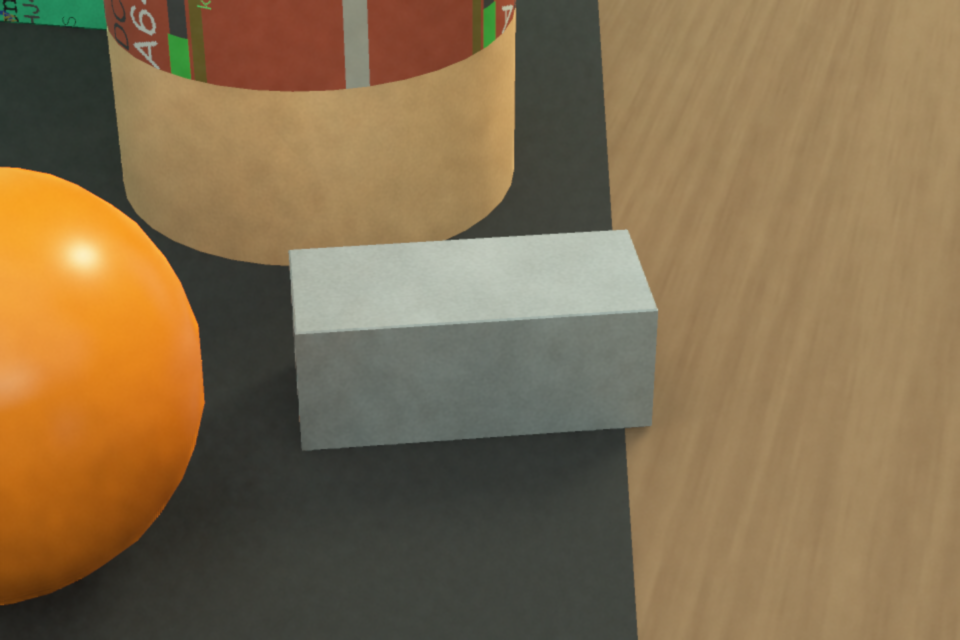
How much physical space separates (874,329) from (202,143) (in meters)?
0.14

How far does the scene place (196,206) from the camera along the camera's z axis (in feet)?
1.33

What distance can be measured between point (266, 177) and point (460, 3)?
0.05 metres

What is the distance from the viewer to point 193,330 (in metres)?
0.31

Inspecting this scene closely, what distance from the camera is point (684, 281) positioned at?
0.40m

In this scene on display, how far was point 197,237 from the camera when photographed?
0.41m

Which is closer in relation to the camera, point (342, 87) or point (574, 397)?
point (574, 397)

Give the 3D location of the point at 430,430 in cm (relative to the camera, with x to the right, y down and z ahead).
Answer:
(-0.9, 2.0, 35.1)

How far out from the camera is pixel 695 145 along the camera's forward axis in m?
0.45

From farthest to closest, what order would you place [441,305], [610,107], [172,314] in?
1. [610,107]
2. [441,305]
3. [172,314]

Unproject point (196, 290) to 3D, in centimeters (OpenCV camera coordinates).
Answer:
(-5.8, -0.6, 39.8)

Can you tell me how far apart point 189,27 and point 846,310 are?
5.60 inches

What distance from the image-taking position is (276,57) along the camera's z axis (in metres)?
0.38

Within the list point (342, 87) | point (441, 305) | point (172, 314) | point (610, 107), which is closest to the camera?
point (172, 314)

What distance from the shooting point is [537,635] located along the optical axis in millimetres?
309

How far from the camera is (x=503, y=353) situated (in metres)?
0.34

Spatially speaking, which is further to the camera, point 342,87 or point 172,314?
point 342,87

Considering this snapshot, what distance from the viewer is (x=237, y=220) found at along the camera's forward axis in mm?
403

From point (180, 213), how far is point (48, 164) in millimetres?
51

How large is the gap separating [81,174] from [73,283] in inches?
6.29

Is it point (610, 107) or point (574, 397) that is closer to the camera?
point (574, 397)

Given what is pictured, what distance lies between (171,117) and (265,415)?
74 mm

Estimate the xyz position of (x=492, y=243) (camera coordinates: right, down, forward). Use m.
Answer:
(0.002, -0.014, 0.363)
